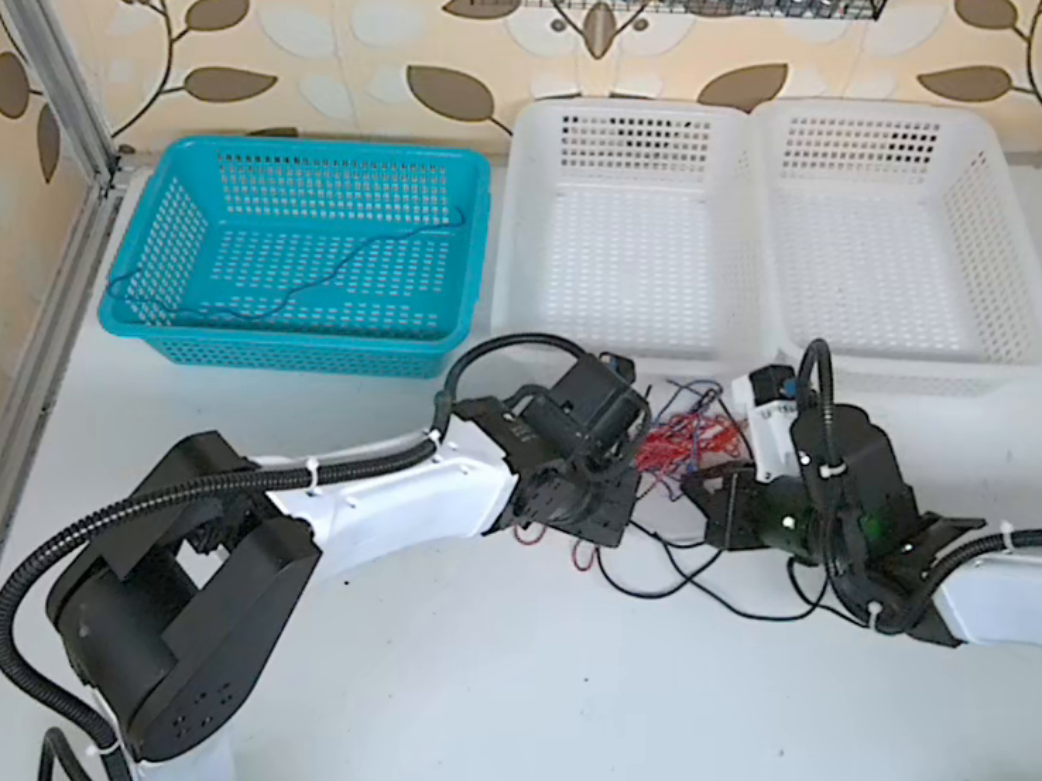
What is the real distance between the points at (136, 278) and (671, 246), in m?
0.556
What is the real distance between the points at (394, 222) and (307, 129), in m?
0.182
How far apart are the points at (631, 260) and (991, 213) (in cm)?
37.2
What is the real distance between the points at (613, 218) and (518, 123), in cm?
15.2
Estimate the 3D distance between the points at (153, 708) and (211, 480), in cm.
10.1
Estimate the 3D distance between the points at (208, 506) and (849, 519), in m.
0.435
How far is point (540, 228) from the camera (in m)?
1.162
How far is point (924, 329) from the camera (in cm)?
106.8
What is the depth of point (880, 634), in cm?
67.8
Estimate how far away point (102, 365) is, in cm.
105.0
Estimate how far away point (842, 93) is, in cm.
118.6
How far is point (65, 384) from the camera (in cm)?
105.0
